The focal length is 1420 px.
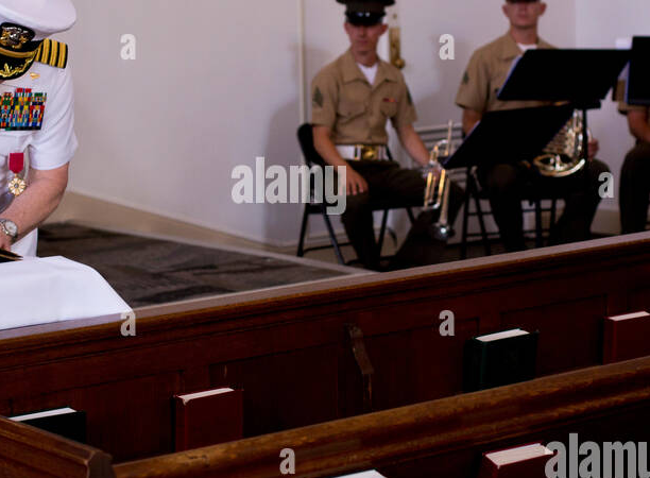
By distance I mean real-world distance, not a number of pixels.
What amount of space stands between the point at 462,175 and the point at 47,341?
631cm

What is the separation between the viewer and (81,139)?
6.94m

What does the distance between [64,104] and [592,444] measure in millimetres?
1825

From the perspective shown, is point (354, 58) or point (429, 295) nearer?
point (429, 295)

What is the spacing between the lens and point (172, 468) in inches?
75.5

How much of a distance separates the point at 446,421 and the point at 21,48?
1.47 meters

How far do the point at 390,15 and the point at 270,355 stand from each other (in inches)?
225

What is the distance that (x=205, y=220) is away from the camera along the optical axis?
7599 mm

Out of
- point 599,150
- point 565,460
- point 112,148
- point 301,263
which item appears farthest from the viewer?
point 599,150

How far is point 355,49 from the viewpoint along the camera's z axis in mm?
7493

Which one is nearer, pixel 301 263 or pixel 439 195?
pixel 301 263

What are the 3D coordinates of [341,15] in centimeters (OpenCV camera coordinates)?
(9, -127, 806)

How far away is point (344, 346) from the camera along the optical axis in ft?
9.43

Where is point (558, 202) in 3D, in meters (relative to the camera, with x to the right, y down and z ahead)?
(1.53, -0.24, 9.35)

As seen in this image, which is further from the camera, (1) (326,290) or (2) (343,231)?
(2) (343,231)

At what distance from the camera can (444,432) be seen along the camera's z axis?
2.19 metres

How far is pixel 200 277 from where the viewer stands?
5544mm

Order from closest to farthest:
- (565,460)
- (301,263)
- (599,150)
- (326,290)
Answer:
(565,460) → (326,290) → (301,263) → (599,150)

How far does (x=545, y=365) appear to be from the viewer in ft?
10.6

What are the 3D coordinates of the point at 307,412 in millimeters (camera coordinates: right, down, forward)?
(-35, 346, 2833)

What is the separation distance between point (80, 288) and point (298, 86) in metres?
5.31

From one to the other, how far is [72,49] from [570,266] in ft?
13.7

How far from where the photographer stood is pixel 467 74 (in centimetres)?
787
